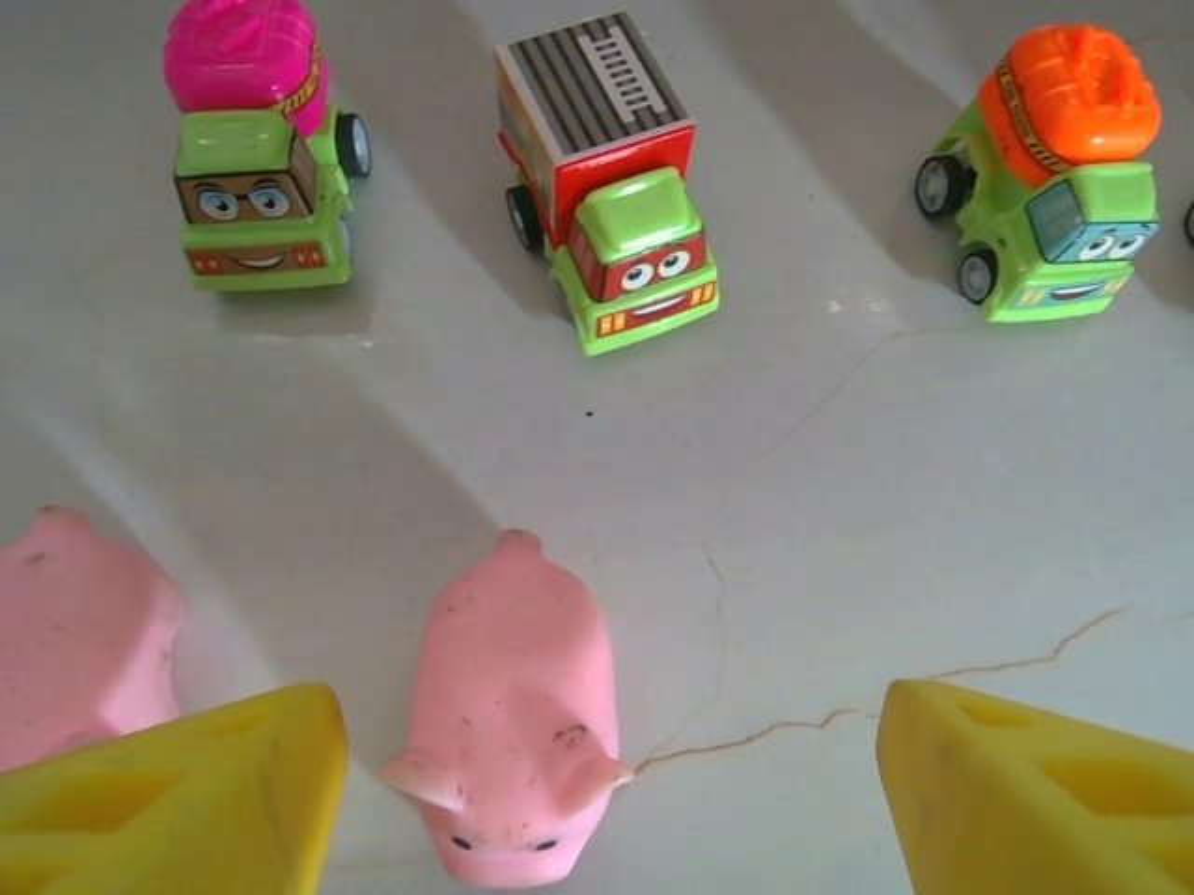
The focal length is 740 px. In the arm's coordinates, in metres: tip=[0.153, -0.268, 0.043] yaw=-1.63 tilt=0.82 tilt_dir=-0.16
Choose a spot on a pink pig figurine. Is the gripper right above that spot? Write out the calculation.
Pink pig figurine: at (506, 718)
Spot straight below the gripper: (603, 720)
Error right in the image ≈ -0.014 m
Error up in the image ≈ 0.000 m
Image right, in the arm's axes = (cos(yaw), sin(yaw)) = (cos(-1.63), sin(-1.63)) = (-0.059, -0.998)
Image up, in the arm's axes = (-sin(yaw), cos(yaw)) = (0.998, -0.059)
Move = error right × image right + error up × image up = -0.014 × (-0.059, -0.998) + 0.000 × (0.998, -0.059) = (0.001, 0.014) m
New position = tip + move = (0.153, -0.268) + (0.001, 0.014) = (0.154, -0.254) m
Distance to move = √(0.001² + 0.014²) = 0.014 m
Lined up (within 0.02 m)? 0.014 < 0.02, so yes
